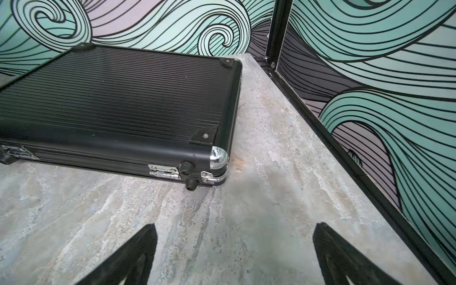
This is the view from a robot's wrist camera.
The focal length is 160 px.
Please report the distance between the fingertips and the black ribbed case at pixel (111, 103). Tell me briefly.
The gap is 20.1 centimeters.
